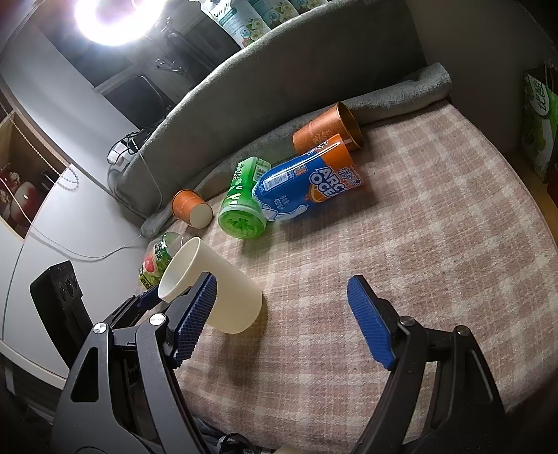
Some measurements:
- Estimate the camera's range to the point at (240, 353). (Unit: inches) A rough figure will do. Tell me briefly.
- Around 8 inches.
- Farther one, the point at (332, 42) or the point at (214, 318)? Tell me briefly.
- I'd go with the point at (332, 42).
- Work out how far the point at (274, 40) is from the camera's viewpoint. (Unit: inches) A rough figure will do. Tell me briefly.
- I'd say 9 inches.
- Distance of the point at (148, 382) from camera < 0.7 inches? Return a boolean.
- False
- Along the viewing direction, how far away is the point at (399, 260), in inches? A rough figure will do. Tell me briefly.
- That's 7 inches.
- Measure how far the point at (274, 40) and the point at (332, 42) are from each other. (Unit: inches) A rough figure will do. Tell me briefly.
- My estimate is 3 inches.
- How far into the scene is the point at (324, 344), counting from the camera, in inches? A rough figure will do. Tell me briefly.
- 6 inches or so.
